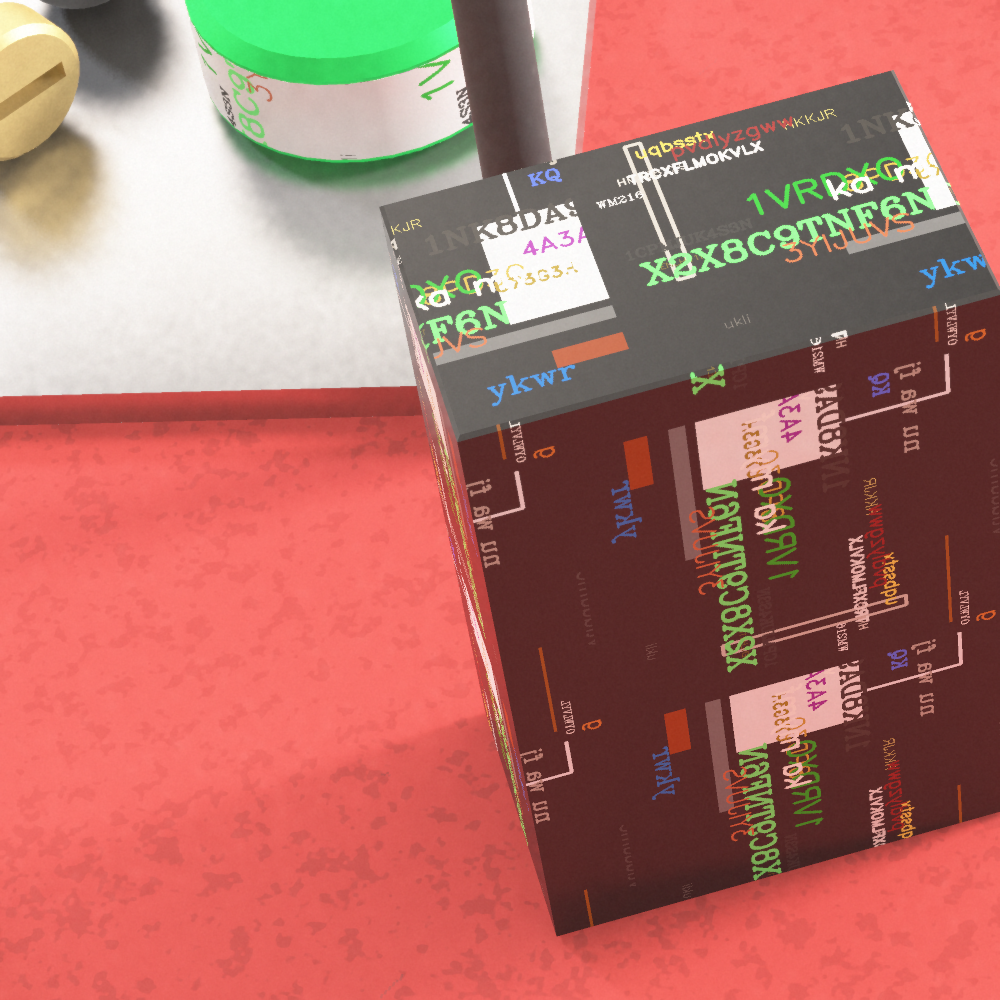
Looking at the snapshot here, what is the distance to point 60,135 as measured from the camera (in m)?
0.919

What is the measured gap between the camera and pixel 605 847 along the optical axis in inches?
28.92

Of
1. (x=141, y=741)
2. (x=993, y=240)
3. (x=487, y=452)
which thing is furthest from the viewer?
(x=993, y=240)

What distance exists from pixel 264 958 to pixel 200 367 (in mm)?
163

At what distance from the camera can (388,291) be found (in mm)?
868

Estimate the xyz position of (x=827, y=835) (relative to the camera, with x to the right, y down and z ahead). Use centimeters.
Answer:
(6.8, 6.9, 75.1)

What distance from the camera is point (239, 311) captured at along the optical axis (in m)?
0.870

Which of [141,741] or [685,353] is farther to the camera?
[141,741]

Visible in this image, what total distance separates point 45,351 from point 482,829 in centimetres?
17.7

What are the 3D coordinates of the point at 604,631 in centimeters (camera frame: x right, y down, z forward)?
(2.0, 2.5, 68.5)

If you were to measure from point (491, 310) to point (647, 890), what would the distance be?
0.498 feet

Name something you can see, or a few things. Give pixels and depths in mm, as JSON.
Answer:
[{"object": "box", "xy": [719, 491], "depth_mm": 663}]

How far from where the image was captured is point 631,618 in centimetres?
68.4

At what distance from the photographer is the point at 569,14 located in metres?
0.925

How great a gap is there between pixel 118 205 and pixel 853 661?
0.271 m

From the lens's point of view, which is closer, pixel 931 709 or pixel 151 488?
pixel 931 709

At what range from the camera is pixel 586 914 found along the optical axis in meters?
0.750

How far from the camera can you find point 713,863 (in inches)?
29.45
